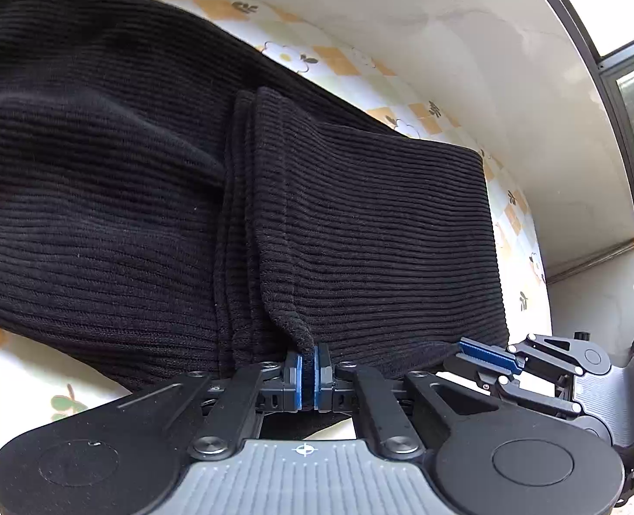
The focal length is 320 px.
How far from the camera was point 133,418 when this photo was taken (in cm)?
6.0

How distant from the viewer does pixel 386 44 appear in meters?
0.373

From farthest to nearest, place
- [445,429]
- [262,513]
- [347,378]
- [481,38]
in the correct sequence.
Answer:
1. [481,38]
2. [347,378]
3. [445,429]
4. [262,513]

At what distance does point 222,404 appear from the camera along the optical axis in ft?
0.245

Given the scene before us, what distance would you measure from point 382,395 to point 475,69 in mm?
457

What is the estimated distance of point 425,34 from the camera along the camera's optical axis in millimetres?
348

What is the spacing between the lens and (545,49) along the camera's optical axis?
0.286 meters

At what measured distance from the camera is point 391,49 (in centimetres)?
37.8

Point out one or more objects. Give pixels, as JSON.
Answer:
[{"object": "flower-patterned tablecloth", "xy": [333, 61]}]

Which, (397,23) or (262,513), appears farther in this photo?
(397,23)

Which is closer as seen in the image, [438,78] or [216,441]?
[216,441]

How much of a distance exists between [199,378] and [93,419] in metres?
0.036

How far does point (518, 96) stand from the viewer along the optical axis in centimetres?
37.9

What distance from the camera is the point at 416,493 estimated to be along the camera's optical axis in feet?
0.139

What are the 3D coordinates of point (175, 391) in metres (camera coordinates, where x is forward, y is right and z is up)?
(0.077, -0.039, -0.037)

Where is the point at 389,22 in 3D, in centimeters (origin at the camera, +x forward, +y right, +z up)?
(35.1, 10.1, 32.8)

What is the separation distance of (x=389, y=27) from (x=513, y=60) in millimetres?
180

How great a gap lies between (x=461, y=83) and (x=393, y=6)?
0.147 m
